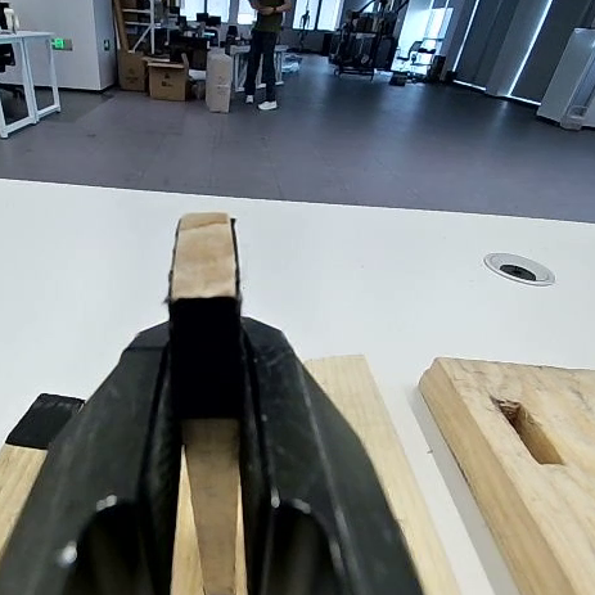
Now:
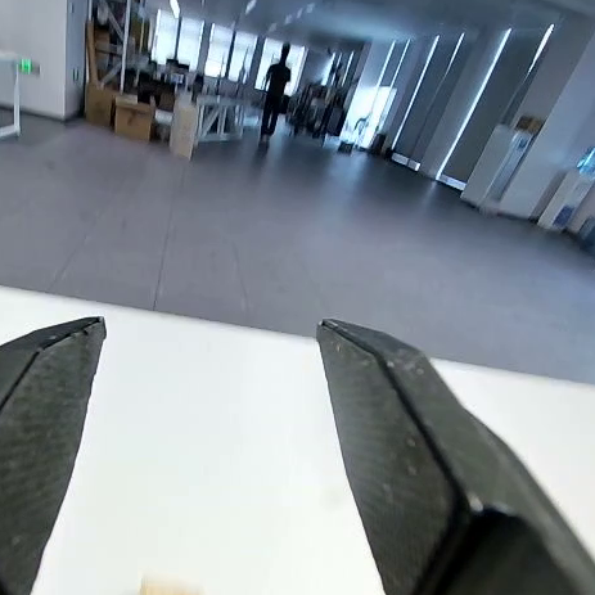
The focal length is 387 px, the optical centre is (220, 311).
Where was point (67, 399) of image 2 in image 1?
on the gripper
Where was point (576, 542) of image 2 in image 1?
on the gripper
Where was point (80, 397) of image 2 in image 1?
on the gripper
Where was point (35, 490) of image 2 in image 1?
on the gripper
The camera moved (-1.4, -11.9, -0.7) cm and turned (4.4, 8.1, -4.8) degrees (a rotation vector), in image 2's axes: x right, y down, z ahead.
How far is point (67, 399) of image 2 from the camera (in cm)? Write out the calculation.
Same point in image 1: it moves with the camera, so can't triangulate
Depth ≈ 7.9 cm
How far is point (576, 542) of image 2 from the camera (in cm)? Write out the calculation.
Same point in image 1: it moves with the camera, so can't triangulate
Depth ≈ 4.7 cm
